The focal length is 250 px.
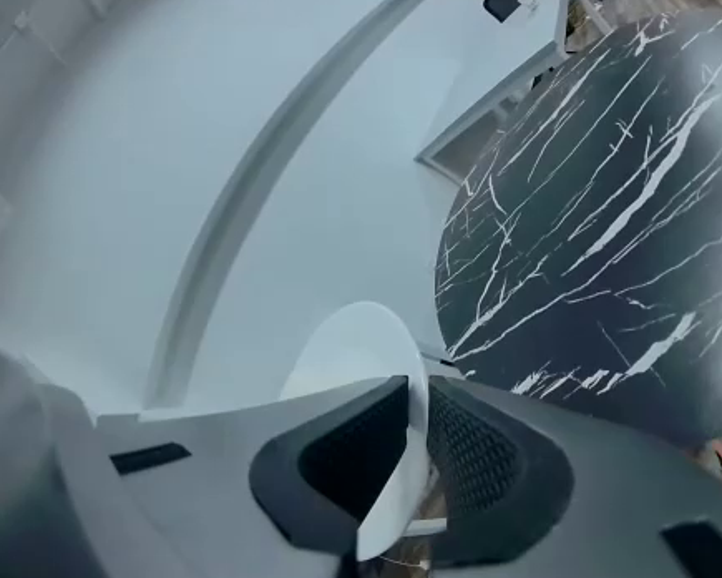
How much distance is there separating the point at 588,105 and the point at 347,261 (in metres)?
1.163

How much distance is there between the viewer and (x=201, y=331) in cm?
121.1

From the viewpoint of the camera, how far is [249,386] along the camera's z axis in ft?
4.171

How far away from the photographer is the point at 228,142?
1.050 metres

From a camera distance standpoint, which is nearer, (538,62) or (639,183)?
(639,183)

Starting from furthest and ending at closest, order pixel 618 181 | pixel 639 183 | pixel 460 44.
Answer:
1. pixel 460 44
2. pixel 618 181
3. pixel 639 183

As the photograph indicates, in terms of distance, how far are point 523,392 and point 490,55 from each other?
4.604ft

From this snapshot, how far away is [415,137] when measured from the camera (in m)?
1.307

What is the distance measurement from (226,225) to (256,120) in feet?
1.726

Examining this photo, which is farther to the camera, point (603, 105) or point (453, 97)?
point (453, 97)

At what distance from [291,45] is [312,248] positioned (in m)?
1.145

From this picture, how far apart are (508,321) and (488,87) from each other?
34.77 inches

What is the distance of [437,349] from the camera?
4.520 feet

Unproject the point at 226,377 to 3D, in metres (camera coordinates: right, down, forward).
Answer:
(-0.686, 0.454, 1.247)

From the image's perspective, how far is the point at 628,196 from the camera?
7.06 inches

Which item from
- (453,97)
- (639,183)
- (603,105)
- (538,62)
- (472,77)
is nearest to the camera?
(639,183)

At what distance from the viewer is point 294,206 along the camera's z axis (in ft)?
4.062

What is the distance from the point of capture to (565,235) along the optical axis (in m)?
0.266

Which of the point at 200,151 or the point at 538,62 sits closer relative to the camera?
the point at 538,62

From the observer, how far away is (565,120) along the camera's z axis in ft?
1.006

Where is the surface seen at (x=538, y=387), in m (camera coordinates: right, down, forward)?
(0.198, 0.123, 0.241)

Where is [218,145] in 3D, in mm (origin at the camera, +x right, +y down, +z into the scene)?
(-708, -642, 1042)

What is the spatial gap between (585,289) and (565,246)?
0.076 metres
